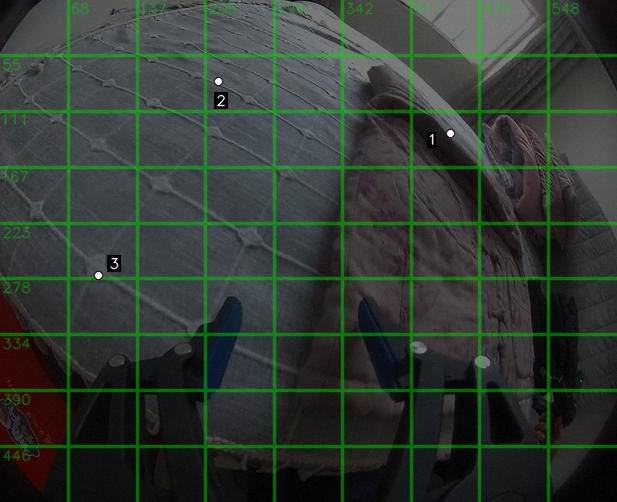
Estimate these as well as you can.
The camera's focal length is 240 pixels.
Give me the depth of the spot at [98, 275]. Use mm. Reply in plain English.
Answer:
In camera coordinates, the spot at [98, 275] has a depth of 97 mm.
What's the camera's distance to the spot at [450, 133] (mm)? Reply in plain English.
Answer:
In camera coordinates, the spot at [450, 133] has a depth of 294 mm.
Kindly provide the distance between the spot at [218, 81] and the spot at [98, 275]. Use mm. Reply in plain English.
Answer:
Going straight from the spot at [218, 81] to the spot at [98, 275] covers 224 mm.
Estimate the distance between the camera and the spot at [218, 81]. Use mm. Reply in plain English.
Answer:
In camera coordinates, the spot at [218, 81] has a depth of 206 mm.
